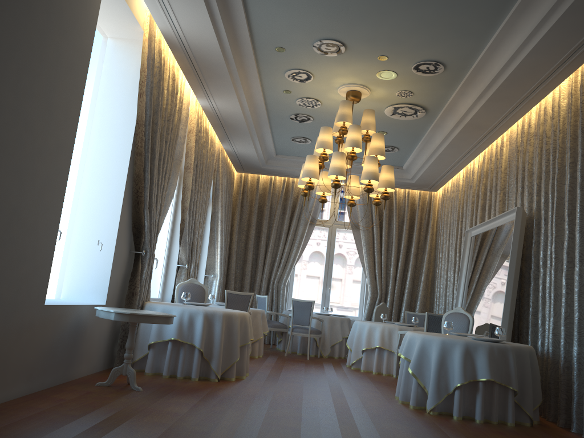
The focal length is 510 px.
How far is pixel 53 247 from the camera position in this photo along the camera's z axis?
453 centimetres

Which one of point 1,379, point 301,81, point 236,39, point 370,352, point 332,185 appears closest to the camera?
point 1,379

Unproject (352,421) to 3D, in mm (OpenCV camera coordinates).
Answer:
(560, 1885, 4703)

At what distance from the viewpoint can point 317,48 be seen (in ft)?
21.6

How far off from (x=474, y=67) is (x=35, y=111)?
5196 mm

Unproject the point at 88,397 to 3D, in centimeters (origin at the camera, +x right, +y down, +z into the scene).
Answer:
(-181, 159, 449)

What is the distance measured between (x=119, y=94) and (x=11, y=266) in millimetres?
3006

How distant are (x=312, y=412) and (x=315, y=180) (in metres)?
3.44

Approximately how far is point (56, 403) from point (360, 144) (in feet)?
15.9

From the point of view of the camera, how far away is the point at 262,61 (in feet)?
23.5

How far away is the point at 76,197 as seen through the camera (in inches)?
238

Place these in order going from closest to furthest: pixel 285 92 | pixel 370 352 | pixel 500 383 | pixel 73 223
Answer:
pixel 500 383 → pixel 73 223 → pixel 285 92 → pixel 370 352

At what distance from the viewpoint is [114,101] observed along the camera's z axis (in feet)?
20.5

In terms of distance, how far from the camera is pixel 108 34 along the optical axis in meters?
6.31

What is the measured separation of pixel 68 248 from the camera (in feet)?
19.5

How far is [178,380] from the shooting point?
5.86m

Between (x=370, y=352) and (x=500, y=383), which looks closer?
(x=500, y=383)

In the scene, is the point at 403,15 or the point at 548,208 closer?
the point at 403,15

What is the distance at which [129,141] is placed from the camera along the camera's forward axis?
20.2 feet

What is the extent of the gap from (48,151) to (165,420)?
2430 millimetres

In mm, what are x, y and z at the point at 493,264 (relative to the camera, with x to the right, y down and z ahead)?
(3004, 676, 7536)

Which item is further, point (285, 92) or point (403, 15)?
point (285, 92)

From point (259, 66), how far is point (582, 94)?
418 centimetres
